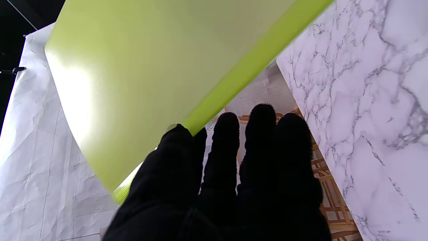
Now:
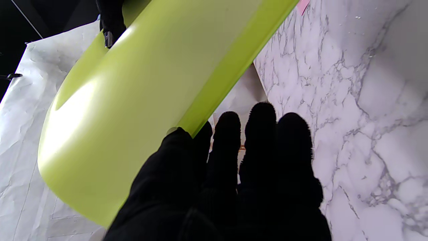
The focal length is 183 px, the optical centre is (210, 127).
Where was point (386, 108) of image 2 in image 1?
[417, 32]
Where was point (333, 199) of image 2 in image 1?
[354, 152]
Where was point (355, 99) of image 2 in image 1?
[378, 32]
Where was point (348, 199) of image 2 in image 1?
[372, 147]
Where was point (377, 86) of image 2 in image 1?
[405, 9]
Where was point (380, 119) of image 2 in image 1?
[409, 48]
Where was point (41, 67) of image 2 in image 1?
[43, 57]
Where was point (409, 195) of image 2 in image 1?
out of view
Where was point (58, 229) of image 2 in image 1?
[82, 208]
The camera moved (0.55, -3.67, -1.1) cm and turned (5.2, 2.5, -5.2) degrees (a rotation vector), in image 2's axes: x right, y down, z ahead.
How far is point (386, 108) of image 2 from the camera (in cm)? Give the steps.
Same point in image 1: (417, 32)
Lens distortion: too large to triangulate
Depth by eye ~ 20.0 cm
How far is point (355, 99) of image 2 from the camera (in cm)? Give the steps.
Same point in image 1: (378, 32)
Lens distortion: small
Corrected for the turn = (378, 32) rotated by (-5.2, -2.5, 5.2) degrees = (365, 69)
Shift in y = 69 - 99 = -30 px
Pixels from centre = 69 - 127 = -58 px
Depth = (focal length * move down - pixels from centre * move ahead) / shift = (183 * (-3.67) - (-58) * (-1.1)) / (-30) = (-671.61 - 63.8) / (-30) = -735.41 / (-30) = 24.5 cm
